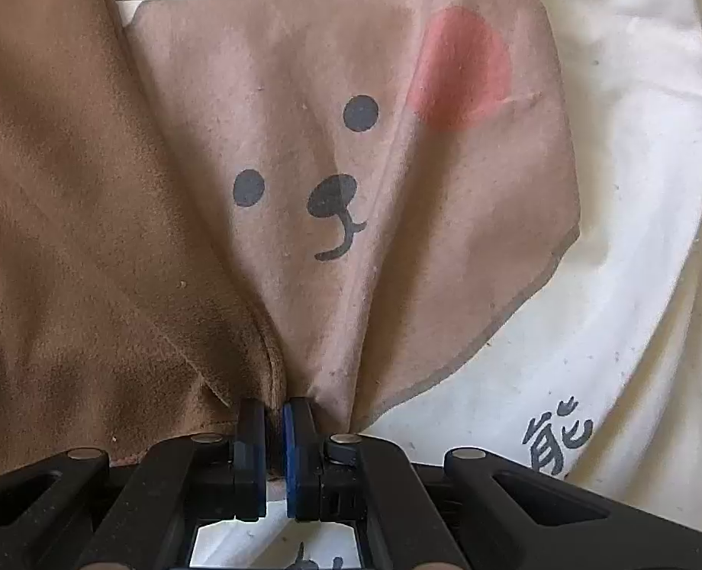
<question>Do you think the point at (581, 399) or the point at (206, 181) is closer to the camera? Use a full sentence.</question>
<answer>Of the point at (581, 399) and the point at (206, 181), the one in front from the camera's view is the point at (581, 399).</answer>
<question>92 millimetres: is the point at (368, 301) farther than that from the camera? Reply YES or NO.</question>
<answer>YES</answer>
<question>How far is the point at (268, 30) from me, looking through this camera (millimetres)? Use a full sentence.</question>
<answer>Looking through the camera, the point at (268, 30) is about 174 millimetres away.</answer>
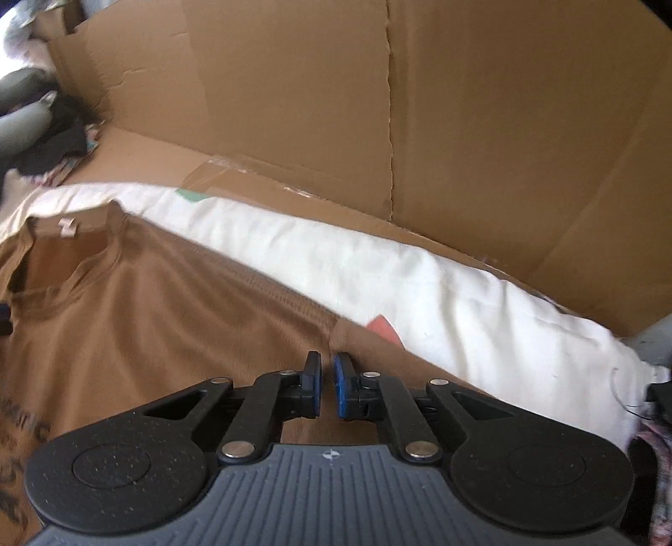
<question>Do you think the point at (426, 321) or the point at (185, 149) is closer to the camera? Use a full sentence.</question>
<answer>Of the point at (426, 321) and the point at (185, 149), the one in front from the camera's view is the point at (426, 321).</answer>
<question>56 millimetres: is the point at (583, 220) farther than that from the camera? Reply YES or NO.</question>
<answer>YES</answer>
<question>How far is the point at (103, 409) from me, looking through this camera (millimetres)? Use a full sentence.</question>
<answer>Looking through the camera, the point at (103, 409) is about 145 millimetres away.</answer>
